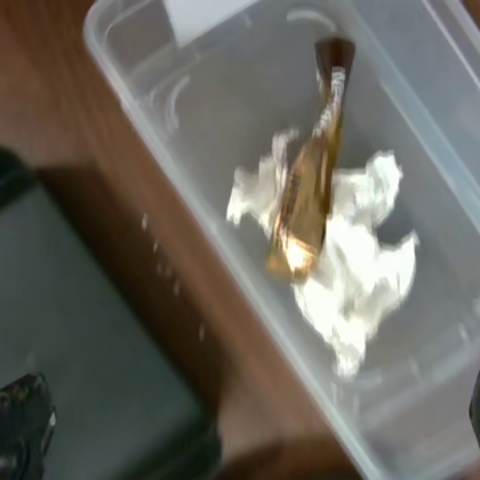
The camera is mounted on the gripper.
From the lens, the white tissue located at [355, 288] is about 31.3 centimeters away.
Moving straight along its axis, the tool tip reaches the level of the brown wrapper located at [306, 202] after 21.4 centimeters.
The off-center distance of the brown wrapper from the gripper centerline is 2.8 centimeters to the right.
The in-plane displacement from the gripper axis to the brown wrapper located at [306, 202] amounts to 2.8 centimeters to the right and 3.7 centimeters down.
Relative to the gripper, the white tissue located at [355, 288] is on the right.
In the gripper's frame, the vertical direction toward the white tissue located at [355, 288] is down.
